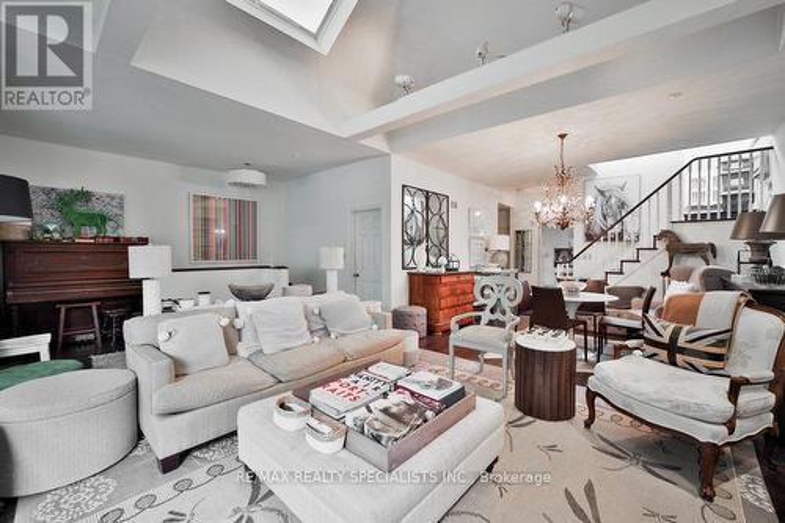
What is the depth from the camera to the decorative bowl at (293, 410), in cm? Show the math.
Opposite edges: (272, 412), (310, 412)
Actual span across the line of sight ≈ 18.6 cm
Span in pixels = 310 - 272 = 38 px
Focal length ≈ 320 px
Depth = focal length · actual span / span in pixels = 320 · 18.6 / 38 = 156.6 cm
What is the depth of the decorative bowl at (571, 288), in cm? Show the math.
Opposite edges: (558, 285), (585, 285)
Actual span across the line of sight ≈ 33.6 cm
Span in pixels = 585 - 558 = 27 px
Depth = focal length · actual span / span in pixels = 320 · 33.6 / 27 = 398.2 cm
